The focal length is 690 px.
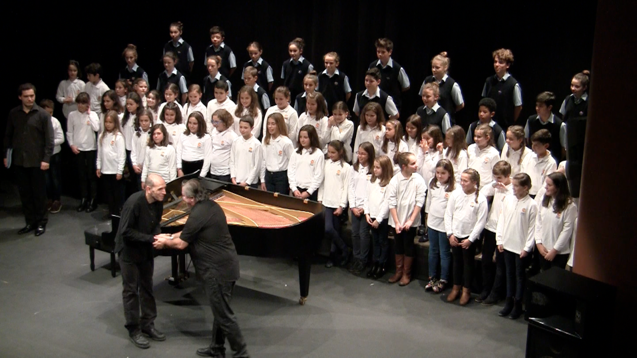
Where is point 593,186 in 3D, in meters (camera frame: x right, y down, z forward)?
(1.83, 0.05, 4.56)

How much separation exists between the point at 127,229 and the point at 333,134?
297 centimetres

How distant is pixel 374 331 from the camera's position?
6.10 m

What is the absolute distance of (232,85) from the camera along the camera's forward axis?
34.4 feet

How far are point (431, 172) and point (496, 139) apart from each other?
79 centimetres

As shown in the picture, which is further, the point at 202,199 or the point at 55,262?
the point at 55,262

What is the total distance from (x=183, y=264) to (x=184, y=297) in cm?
43

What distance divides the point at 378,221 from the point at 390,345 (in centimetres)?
161

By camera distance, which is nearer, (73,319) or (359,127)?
(73,319)

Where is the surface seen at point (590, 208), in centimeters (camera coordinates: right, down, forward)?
(183, 20, 461)

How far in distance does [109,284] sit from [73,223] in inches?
83.6

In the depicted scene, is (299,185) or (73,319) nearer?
(73,319)

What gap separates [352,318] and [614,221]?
2.69m

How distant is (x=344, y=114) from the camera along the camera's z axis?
7617 millimetres

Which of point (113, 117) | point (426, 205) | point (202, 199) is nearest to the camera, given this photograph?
point (202, 199)

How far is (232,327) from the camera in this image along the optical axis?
530 cm

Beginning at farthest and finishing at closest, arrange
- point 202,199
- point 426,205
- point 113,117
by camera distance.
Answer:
1. point 113,117
2. point 426,205
3. point 202,199

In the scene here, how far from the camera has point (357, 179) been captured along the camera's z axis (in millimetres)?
7348

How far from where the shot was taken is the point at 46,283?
704 centimetres

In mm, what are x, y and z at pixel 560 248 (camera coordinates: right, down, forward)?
(2132, 612, 6047)

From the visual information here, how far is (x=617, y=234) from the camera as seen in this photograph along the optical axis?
4.42 meters

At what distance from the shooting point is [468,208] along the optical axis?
6.53 m

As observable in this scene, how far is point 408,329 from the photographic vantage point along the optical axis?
20.2 ft
